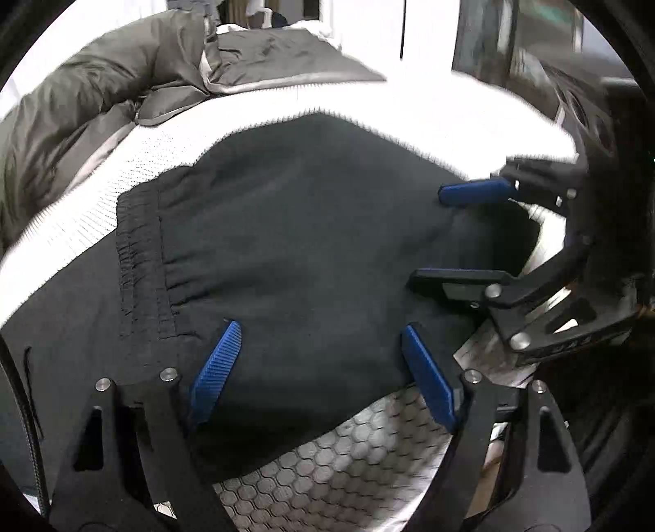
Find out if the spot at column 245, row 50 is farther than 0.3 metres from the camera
yep

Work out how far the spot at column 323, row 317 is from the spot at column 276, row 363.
I get 0.036 metres.

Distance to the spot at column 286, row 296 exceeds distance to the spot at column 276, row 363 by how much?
Roughly 0.025 metres.

